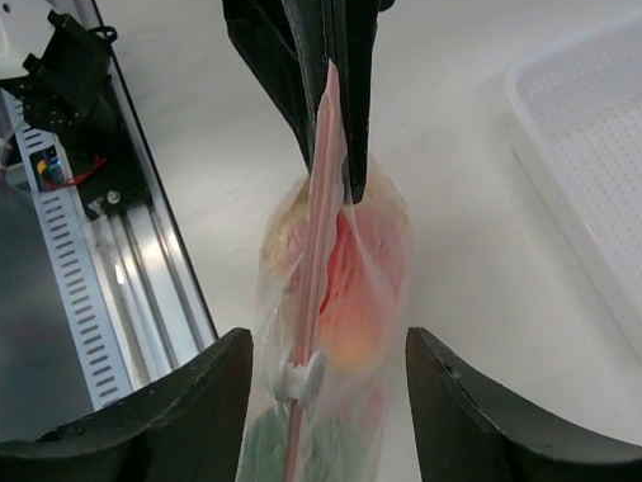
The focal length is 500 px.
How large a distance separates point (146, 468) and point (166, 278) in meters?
0.468

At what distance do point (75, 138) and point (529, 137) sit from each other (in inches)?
17.57

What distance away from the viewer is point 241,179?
551 mm

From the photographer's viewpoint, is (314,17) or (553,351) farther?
(553,351)

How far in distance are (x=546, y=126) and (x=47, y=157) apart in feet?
1.830

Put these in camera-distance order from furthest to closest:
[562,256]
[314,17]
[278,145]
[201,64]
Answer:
[201,64], [278,145], [562,256], [314,17]

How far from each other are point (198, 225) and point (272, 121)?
0.146 metres

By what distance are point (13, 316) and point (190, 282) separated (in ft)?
0.592

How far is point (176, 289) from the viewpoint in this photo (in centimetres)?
50.9

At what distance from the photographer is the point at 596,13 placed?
2.026 ft

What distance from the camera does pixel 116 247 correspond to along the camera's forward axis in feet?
1.722

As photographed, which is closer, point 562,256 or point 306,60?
point 306,60

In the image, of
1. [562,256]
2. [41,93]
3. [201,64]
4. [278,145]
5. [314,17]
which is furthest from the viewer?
[201,64]

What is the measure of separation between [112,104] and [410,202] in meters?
0.353

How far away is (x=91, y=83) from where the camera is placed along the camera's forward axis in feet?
1.518

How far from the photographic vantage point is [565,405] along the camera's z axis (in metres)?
0.462

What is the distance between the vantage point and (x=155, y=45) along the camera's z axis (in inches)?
24.21

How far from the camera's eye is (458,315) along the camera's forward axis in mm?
494

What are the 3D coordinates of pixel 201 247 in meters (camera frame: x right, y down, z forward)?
(-0.125, 0.008, 0.525)

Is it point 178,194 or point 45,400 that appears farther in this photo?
point 178,194

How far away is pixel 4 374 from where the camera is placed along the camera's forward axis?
485mm

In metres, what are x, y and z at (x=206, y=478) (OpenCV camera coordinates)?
(-0.022, 0.047, 0.095)

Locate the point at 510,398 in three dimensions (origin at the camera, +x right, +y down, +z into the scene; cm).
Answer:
(3.7, 3.0, 9.3)
